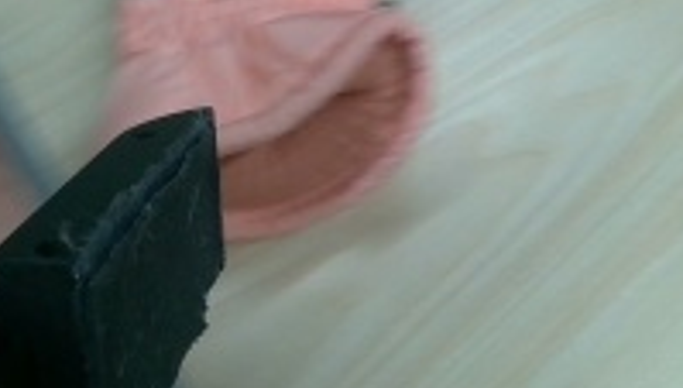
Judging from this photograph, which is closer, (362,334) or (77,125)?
(362,334)

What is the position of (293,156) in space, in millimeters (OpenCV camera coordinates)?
(-13, -11, 219)

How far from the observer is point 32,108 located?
0.24m

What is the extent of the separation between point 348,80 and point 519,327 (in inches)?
3.49

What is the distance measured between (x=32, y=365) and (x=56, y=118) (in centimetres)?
18.7

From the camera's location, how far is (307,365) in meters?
0.22

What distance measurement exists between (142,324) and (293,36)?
134 millimetres

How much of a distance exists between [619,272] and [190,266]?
174mm

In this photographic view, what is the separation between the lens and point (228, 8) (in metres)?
0.21

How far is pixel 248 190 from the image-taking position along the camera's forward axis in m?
0.22

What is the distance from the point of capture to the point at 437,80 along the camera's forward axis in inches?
9.88

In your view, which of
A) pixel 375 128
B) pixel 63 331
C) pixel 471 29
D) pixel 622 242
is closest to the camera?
pixel 63 331

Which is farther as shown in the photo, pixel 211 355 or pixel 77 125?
pixel 77 125

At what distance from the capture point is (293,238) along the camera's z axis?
22.9 centimetres

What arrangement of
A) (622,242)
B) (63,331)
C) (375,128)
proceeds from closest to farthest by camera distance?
(63,331), (375,128), (622,242)

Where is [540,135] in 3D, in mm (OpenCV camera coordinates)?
(67, -20, 244)

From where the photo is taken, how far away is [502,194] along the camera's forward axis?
23.6cm

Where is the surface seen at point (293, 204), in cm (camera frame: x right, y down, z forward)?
(-1.3, 0.2, 21.9)

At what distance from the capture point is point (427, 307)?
0.22 m

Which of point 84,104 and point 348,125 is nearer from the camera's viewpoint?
point 348,125

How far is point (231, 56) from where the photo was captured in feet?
0.69

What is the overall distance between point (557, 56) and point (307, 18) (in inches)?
4.01

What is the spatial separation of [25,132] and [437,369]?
0.472 feet
